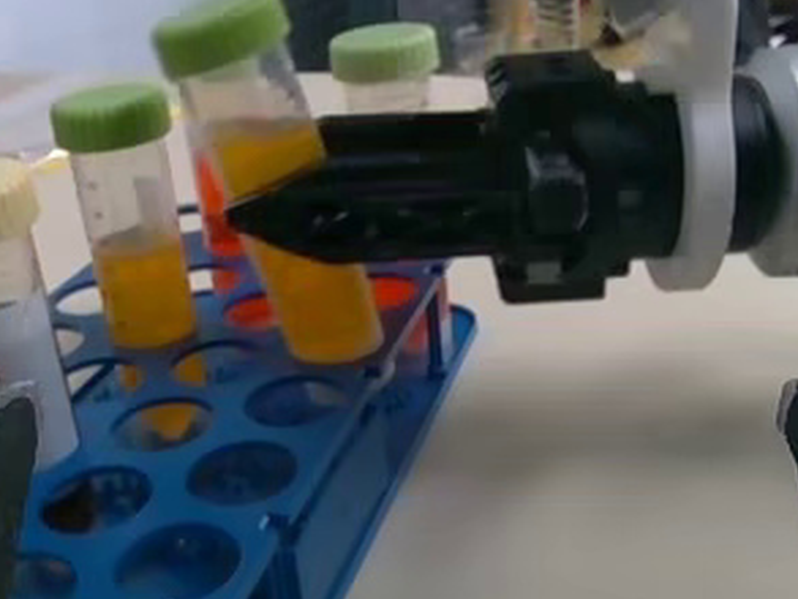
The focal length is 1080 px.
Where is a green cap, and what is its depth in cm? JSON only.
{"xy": [221, 34], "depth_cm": 34.5}
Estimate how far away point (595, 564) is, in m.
0.284
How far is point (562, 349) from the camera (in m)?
0.390
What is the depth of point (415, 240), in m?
0.281
